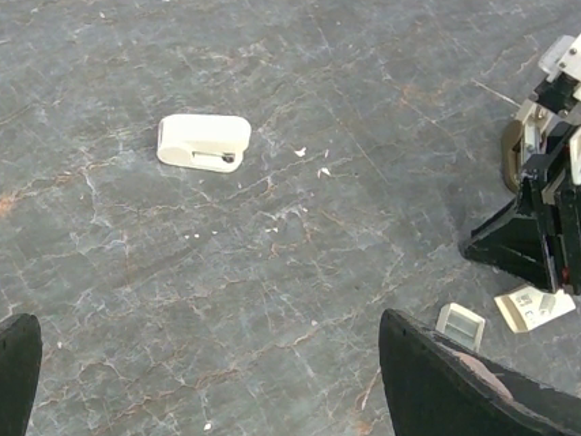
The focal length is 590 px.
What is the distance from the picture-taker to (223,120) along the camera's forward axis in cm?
42.2

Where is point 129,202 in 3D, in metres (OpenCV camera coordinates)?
(-0.115, -0.011, 0.411)

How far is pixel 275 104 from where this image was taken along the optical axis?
495mm

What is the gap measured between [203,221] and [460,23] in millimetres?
360

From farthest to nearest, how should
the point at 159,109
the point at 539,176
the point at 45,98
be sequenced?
the point at 159,109 > the point at 45,98 > the point at 539,176

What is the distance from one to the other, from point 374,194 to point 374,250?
50 millimetres

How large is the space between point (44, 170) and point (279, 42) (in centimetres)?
23.9

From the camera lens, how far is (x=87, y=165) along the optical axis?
0.412 m

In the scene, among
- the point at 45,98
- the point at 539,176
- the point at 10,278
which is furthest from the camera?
the point at 45,98

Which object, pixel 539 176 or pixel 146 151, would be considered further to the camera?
pixel 146 151

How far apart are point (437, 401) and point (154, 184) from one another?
0.341 metres

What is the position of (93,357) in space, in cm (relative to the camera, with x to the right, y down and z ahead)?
(-12.5, 8.8, 35.5)

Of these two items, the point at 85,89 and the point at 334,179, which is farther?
the point at 334,179

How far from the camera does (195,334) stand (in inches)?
15.15

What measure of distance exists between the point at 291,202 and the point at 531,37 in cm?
35.6

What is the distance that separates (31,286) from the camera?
1.183 feet

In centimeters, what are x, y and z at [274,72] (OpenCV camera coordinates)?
(-1.6, -12.3, 51.0)

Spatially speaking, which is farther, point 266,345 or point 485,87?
point 485,87

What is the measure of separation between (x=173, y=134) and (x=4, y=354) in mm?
318

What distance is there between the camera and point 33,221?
38.0 centimetres

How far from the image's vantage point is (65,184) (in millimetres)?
400

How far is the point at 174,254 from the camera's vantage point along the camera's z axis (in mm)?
405

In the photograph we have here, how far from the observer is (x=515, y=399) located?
92 mm
